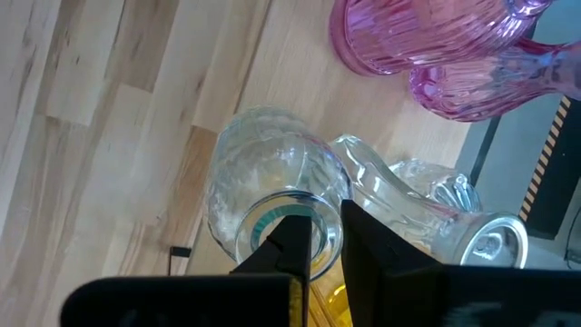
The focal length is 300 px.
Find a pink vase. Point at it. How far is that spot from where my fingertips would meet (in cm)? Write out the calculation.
Where the fingertips would meet: pixel (324, 214), depth ≈ 10.9 cm
Pink vase: pixel (394, 35), depth ≈ 15.1 cm
Forward = object depth - fingertip depth = 15.1 - 10.9 = 4.2 cm
Right of the fingertips ≈ 4.0 cm
Down from the fingertips ≈ -8.4 cm
Total distance = sqrt(forward^2 + right^2 + down^2) = sqrt(4.2^2 + 4.0^2 + (-8.4)^2) = 10.2 cm
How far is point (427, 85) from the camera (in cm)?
20.2
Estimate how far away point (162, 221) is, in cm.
32.1
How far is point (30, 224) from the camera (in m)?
0.278
